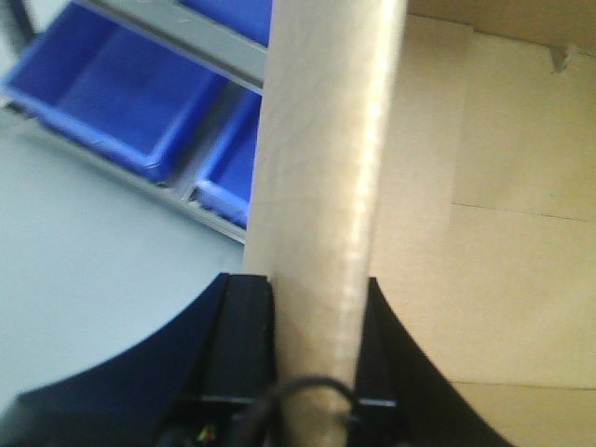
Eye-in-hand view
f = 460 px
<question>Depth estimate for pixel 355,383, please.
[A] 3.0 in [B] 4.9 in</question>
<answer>A</answer>
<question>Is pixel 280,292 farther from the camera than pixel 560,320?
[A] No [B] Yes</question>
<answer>A</answer>
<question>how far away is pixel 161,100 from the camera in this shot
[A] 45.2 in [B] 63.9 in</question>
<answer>A</answer>
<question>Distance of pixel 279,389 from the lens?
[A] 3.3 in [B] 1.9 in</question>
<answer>A</answer>
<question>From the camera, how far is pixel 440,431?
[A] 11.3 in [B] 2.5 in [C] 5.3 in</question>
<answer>B</answer>
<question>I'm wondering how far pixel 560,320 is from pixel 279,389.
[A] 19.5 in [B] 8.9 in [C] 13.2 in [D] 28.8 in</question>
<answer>C</answer>
